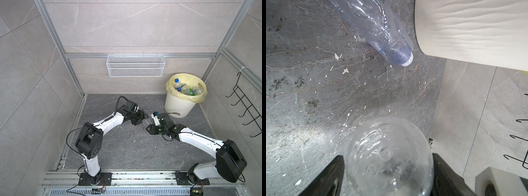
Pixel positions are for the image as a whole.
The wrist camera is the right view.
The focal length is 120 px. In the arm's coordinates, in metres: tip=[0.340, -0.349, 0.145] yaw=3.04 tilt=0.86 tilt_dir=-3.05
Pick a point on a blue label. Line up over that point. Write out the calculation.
Blue label: at (382, 48)
Where the gripper would land: (316, 110)
Offset right in the picture ≈ 0.092 m
Offset up in the picture ≈ 0.079 m
Picture right, in the arm's axes = (cos(yaw), sin(yaw)) = (cos(3.04), sin(3.04)) = (-0.995, 0.101)
Picture up, in the arm's axes = (-sin(yaw), cos(yaw)) = (-0.101, -0.995)
Move = offset right × picture right + offset up × picture up = 0.092 × (-0.995, 0.101) + 0.079 × (-0.101, -0.995) = (-0.100, -0.069) m
Target = tip + move = (0.340, -0.349) + (-0.100, -0.069) = (0.240, -0.418) m
Length of the move = √((-0.100)² + (-0.069)²) = 0.121 m
Lined up before moving (within 0.02 m)? 0.121 ≥ 0.02, so no
